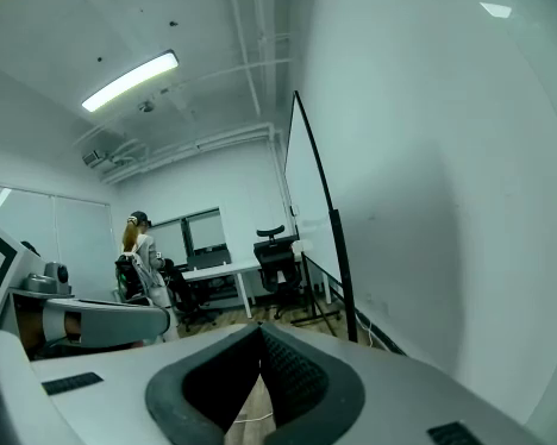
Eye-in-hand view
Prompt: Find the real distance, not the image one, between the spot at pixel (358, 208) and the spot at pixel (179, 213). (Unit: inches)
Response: About 118.0 inches, straight-line.

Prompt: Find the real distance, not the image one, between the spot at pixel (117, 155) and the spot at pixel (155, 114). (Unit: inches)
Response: About 42.9 inches, straight-line.

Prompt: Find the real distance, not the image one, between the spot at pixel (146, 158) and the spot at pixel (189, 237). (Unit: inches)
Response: About 66.4 inches, straight-line.

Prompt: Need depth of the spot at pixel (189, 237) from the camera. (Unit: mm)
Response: Its depth is about 3117 millimetres.

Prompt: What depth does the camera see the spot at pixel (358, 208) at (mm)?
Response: 1518 millimetres, roughly.

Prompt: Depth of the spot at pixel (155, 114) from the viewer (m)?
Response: That's 2.567 metres.

